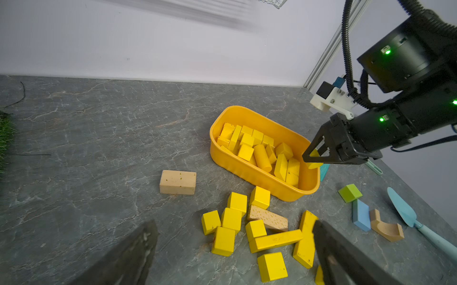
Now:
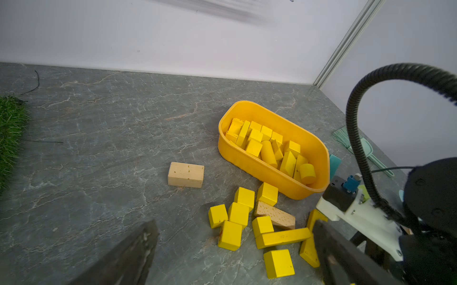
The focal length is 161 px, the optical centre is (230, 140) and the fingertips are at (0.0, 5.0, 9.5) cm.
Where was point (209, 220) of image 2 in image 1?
[202, 227]
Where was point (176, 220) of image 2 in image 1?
[168, 229]
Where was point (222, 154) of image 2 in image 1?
[214, 159]
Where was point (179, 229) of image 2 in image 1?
[172, 237]
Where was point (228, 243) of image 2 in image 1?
[221, 249]
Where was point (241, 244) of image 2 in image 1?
[235, 250]
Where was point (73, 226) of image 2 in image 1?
[62, 241]
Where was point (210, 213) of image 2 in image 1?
[202, 220]
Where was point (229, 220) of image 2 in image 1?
[222, 226]
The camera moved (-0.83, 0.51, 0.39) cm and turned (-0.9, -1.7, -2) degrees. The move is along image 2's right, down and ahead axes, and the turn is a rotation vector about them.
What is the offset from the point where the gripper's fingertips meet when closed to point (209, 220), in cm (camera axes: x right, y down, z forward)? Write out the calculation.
Match in image 1: (202, 227)
Lens distortion: small
Corrected for the turn = (202, 227) rotated by (0.9, 1.7, 2) degrees = (204, 222)
Disparity in x = 204 - 209 = -5 px, too small to triangulate
Depth ≈ 26.8 cm
Right of the camera ≈ -3.5 cm
Down from the camera ≈ 12.5 cm
Offset = (right, down, depth) - fingertips = (-3.5, 12.5, 26.8) - (0.0, 5.0, 9.5) = (-3.5, 7.5, 17.3) cm
Would closing now pinch that exact spot? no
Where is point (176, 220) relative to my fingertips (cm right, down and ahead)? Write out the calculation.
Match in image 1: (168, 229)
Lens distortion: small
Corrected for the turn = (168, 229) rotated by (0.9, 1.7, 2) degrees = (171, 223)
Disparity in x = 171 - 176 = -5 px, too small to triangulate
Depth ≈ 25.8 cm
Right of the camera ≈ -8.7 cm
Down from the camera ≈ 12.1 cm
Offset = (right, down, depth) - fingertips = (-8.7, 12.1, 25.8) - (0.0, 5.0, 9.5) = (-8.7, 7.1, 16.3) cm
Would closing now pinch that exact spot? no
